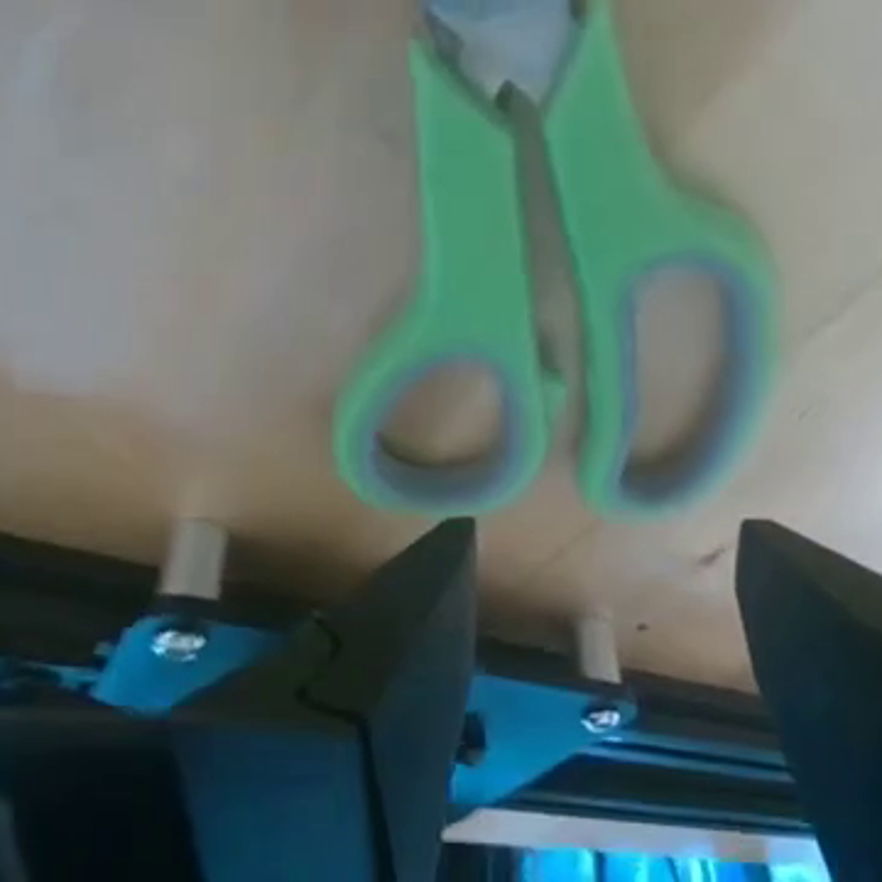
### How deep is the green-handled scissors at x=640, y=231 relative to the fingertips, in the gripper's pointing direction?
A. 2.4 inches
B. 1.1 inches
B

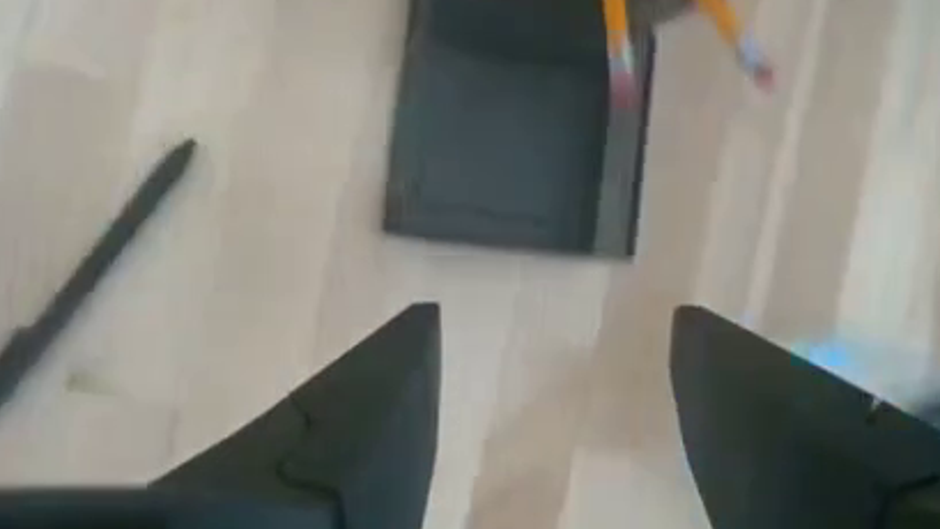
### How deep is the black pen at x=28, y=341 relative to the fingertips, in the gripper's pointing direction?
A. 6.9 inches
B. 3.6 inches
A

